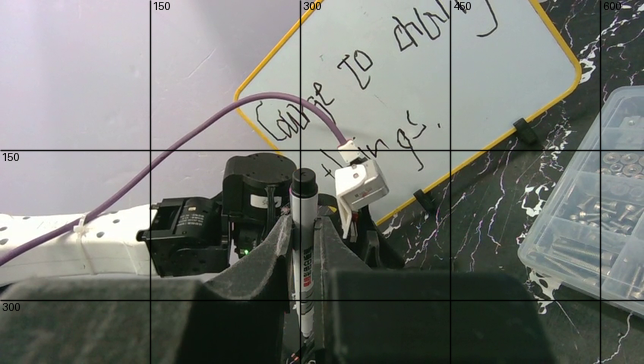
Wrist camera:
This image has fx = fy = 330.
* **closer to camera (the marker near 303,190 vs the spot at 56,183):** the marker near 303,190
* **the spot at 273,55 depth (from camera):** 16.5 in
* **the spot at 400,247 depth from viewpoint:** 18.2 in
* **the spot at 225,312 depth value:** 1.5 in
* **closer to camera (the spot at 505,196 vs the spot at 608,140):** the spot at 608,140
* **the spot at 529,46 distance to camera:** 14.4 in
